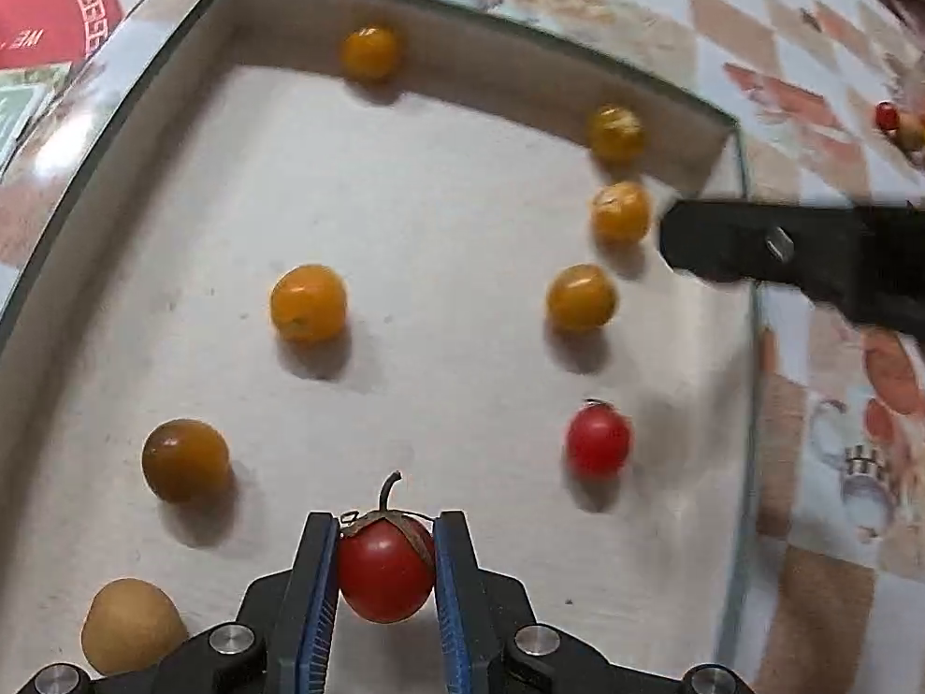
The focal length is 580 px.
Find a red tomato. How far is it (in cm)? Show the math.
Location: (597, 444)
Edge pixels: (599, 401), (599, 475)
Size in the image = 475 − 401 = 74 px
Physical size ≈ 2.1 cm
Depth = focal length × physical size / size in the image = 580 × 2.1 / 74 = 16.5 cm
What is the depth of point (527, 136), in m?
0.203
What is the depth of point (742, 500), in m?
0.140
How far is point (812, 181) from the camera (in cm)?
22.6
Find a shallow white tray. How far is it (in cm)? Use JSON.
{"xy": [243, 162], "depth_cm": 18.6}
